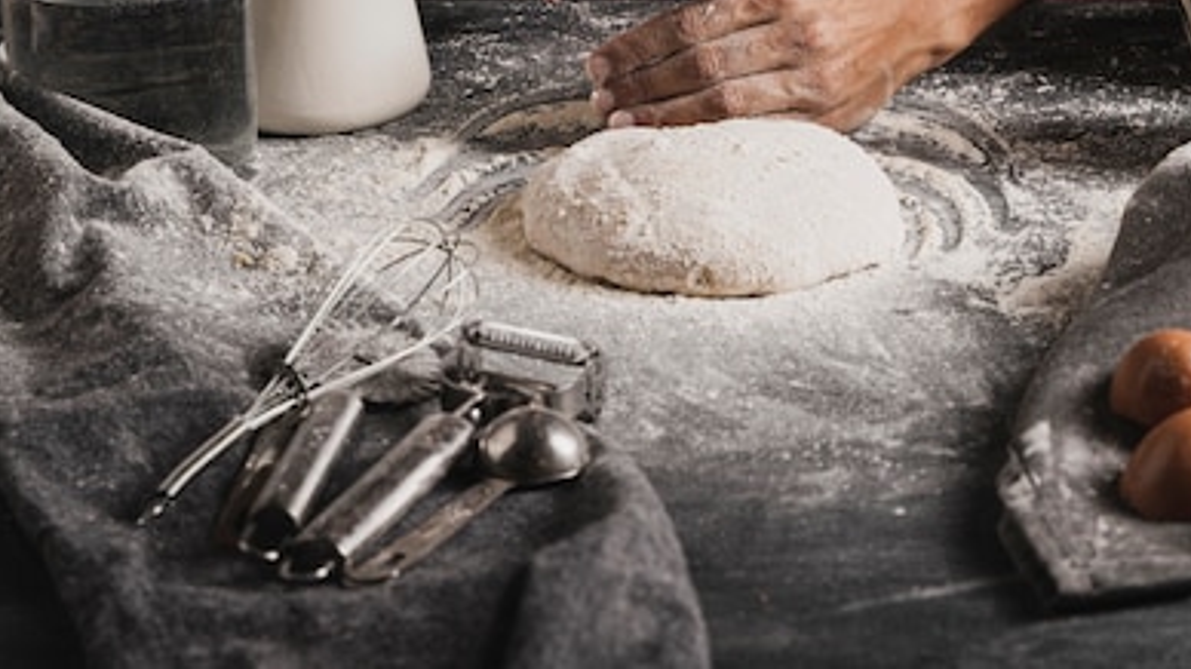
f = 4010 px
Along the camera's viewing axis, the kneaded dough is 1.82 metres out.
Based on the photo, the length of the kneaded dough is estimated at 0.17 metres.
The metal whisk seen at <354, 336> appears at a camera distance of 1.73 metres.
